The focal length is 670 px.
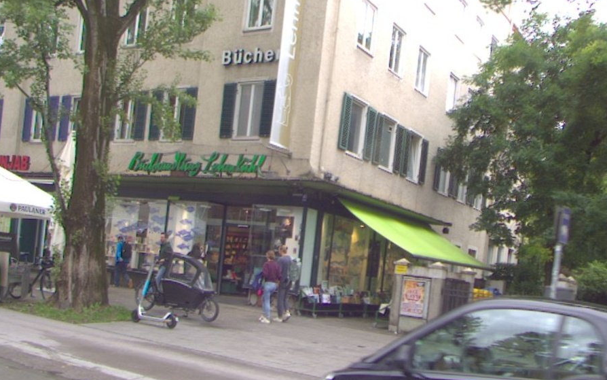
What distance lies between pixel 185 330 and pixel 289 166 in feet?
24.8

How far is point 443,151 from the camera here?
2686 centimetres

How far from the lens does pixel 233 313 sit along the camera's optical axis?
667 inches

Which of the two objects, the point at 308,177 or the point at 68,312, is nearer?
the point at 68,312

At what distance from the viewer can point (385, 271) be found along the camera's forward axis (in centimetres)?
2318

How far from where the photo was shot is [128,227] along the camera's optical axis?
23088mm

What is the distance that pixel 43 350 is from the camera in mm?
9281

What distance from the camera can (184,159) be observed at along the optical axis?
20.4 meters

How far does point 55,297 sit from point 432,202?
630 inches

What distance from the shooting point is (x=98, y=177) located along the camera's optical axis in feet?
46.2

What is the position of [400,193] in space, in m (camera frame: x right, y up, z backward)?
(3.43, -0.13, -23.77)

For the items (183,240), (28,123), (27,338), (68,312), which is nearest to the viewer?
(27,338)

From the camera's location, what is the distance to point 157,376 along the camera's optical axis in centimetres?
817

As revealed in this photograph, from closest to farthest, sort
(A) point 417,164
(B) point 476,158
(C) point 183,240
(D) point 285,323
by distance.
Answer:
(D) point 285,323 < (C) point 183,240 < (B) point 476,158 < (A) point 417,164

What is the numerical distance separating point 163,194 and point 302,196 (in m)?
5.19

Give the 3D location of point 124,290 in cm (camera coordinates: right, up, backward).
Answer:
(-542, -293, -2028)

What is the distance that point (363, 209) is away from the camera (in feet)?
65.5

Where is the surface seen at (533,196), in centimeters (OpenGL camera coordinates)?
(757, -20, -2195)

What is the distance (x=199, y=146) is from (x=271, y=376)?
1328 cm

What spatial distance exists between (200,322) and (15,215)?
37.9 ft

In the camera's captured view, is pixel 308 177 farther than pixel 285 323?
Yes

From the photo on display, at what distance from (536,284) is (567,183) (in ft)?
11.1

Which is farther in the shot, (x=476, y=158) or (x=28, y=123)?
(x=28, y=123)
